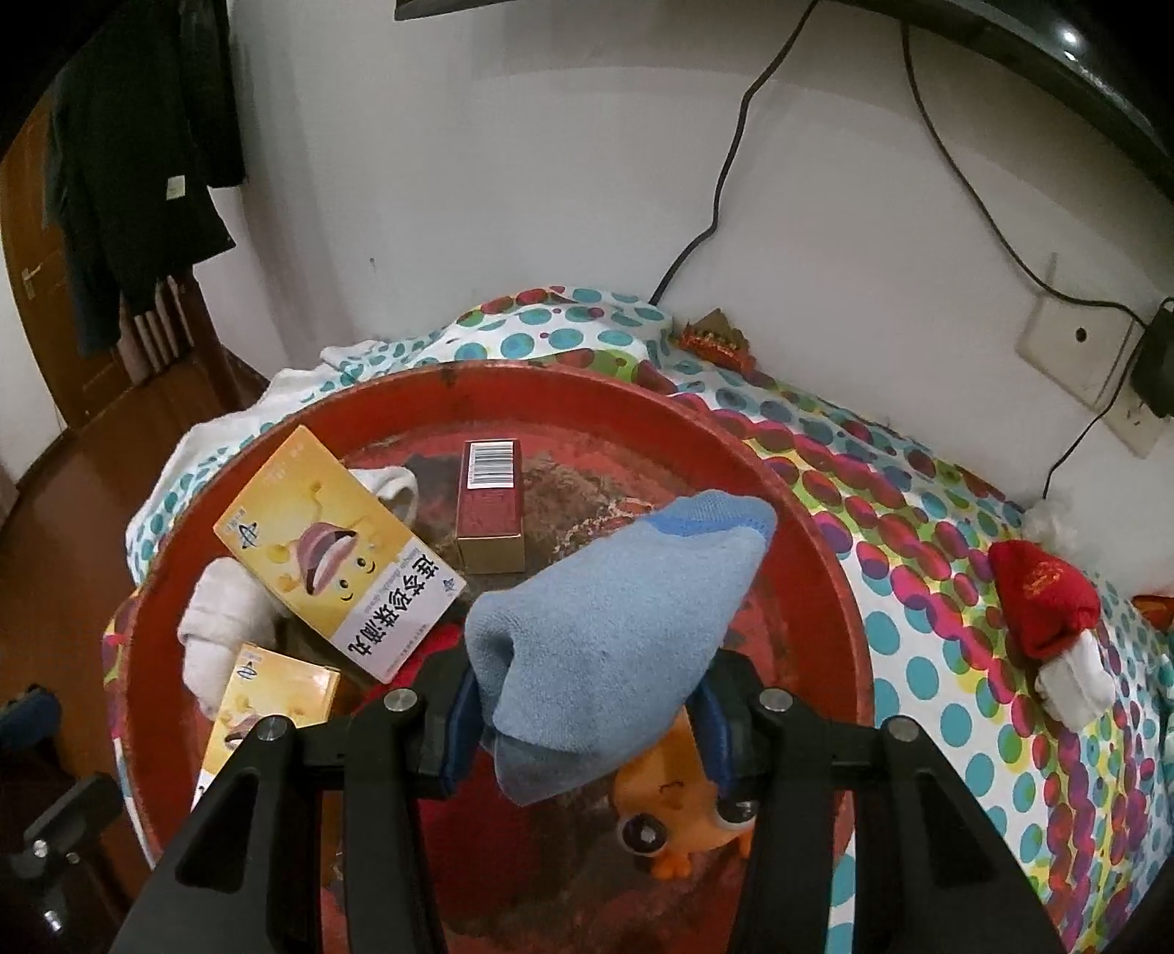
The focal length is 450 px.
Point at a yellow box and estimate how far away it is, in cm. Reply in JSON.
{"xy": [338, 551], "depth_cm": 13.8}
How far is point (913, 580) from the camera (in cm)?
20.8
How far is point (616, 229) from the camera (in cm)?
33.6
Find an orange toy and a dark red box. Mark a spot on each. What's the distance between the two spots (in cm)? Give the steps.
Orange toy: at (683, 808), depth: about 10.4 cm
Dark red box: at (490, 507), depth: about 19.3 cm
Difference in the image plane: about 10.8 cm
Depth difference = 19.3 - 10.4 = 8.9 cm
Straight-line distance = sqrt(difference in the image plane^2 + depth difference^2) = sqrt(10.8^2 + 8.9^2) = 14.0 cm
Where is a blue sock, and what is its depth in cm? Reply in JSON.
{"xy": [610, 624], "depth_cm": 8.0}
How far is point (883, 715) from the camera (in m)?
0.157
